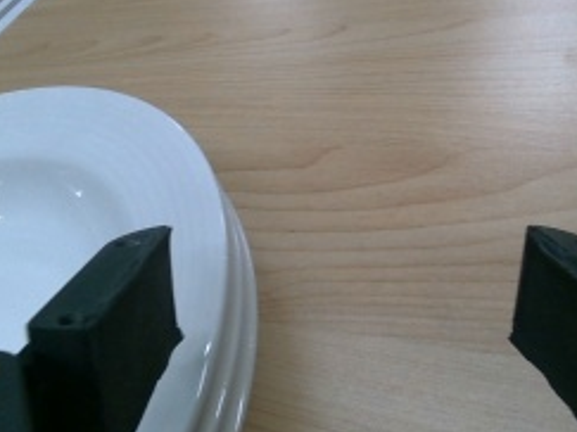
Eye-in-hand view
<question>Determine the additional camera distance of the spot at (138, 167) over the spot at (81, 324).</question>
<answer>9.7 centimeters.</answer>
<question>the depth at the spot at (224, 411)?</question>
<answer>11.6 centimeters.</answer>
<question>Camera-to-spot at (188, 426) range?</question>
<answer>10.0 centimeters.</answer>
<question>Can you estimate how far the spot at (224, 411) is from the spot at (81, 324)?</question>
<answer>5.8 centimeters.</answer>
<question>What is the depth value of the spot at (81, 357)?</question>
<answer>6.7 centimeters.</answer>
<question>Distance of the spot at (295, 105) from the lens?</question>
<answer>24.9 centimeters.</answer>
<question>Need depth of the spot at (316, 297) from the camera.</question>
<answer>17.6 centimeters.</answer>
